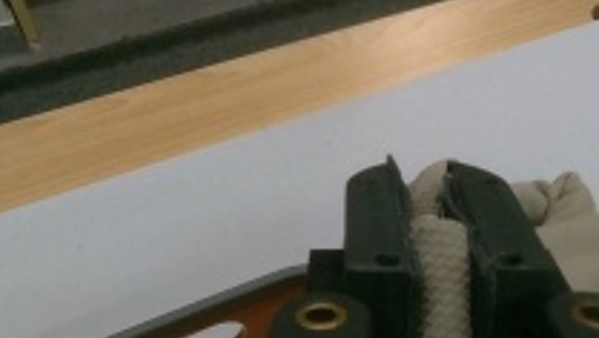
Compared with the spot at column 342, row 75, is the spot at column 563, row 124 farther from the camera? Return a boolean.
false
Find the distance between the spot at column 233, row 130 and the camera. Give it in centimeters.
44.2
camera to the spot at column 176, row 316 distance pls
Give it in centimeters.
22.9
Say whether the spot at column 156, row 61 is located less than 200 centimetres from the camera that shot this. Return a boolean.
true
How do the spot at column 265, row 141 and the spot at column 139, row 12 compare, which is closer to the camera?
spot at column 265, row 141
How far apart, point to point, are the spot at column 156, row 61 and the spot at column 563, row 124 in centimeters?
112.9
Please give distance of the spot at column 233, row 130 from the spot at column 265, row 141. Give it in centimeters.
4.4
The spot at column 342, row 75 to the spot at column 176, row 316, how far in centimeters?
29.0
